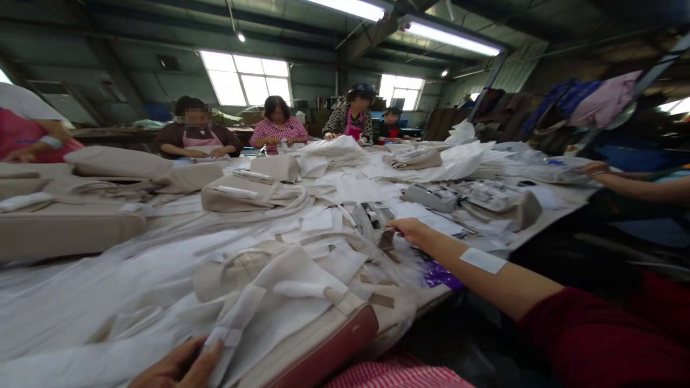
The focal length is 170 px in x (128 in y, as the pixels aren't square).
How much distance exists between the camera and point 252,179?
0.761 meters

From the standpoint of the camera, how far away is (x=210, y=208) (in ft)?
2.144

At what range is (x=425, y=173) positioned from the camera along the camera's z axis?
0.887m

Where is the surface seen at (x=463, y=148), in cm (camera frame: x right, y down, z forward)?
(82.0, -41.4, 113.0)

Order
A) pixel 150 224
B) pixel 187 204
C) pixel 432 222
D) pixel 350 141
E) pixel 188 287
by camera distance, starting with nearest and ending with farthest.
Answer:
pixel 188 287, pixel 432 222, pixel 150 224, pixel 187 204, pixel 350 141

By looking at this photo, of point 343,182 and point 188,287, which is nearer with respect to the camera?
point 188,287

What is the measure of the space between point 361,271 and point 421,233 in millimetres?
207

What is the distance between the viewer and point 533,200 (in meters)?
0.718

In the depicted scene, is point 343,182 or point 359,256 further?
point 343,182

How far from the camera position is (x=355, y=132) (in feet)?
5.573

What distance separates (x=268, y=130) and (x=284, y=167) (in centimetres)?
95.8

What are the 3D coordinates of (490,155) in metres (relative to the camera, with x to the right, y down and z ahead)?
(0.910, -0.314, 1.022)

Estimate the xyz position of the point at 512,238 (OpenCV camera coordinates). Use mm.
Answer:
(597, 203, 583)

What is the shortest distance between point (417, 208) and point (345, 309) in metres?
0.547

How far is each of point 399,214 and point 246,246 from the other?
52.9 centimetres

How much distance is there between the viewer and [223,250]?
477 mm

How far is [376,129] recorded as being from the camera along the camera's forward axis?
7.295ft

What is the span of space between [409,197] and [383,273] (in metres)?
0.482

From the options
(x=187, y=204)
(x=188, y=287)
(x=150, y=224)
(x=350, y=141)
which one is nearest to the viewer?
(x=188, y=287)

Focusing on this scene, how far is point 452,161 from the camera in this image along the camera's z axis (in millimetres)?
982

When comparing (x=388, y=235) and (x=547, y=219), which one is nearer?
(x=388, y=235)

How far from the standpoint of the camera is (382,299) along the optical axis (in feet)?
1.226

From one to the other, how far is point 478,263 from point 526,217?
1.954 feet
